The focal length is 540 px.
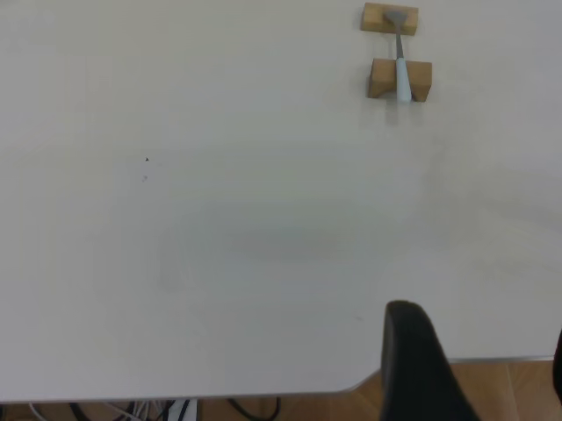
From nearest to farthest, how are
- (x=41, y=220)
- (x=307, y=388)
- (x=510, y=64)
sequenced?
(x=307, y=388) < (x=41, y=220) < (x=510, y=64)

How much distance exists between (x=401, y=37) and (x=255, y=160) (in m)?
0.229

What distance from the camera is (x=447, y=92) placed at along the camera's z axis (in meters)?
0.579

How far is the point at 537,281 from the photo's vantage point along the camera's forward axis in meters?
0.486

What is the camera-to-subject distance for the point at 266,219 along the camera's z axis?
516 millimetres

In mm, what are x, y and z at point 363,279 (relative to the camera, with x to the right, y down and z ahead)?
(70, 57, 489)

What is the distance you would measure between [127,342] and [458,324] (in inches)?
11.29

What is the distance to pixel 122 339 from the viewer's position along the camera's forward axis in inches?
18.43

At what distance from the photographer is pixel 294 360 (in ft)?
1.504

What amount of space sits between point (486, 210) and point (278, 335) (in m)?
0.231

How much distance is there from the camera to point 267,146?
55.2 centimetres

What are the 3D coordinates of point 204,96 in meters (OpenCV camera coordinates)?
(-0.089, -0.130, 0.580)

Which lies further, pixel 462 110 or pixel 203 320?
pixel 462 110

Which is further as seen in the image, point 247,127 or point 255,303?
point 247,127

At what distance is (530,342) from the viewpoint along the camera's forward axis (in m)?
0.463

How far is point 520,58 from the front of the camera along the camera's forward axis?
59.7 cm

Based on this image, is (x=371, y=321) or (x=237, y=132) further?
(x=237, y=132)

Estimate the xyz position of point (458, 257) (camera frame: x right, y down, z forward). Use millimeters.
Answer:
(158, 37, 497)

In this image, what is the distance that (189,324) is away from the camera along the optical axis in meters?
0.473

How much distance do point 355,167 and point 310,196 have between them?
0.056 meters

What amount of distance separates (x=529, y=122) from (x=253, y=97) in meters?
0.288

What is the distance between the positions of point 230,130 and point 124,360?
249 mm

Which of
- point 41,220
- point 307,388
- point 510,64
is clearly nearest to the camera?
point 307,388
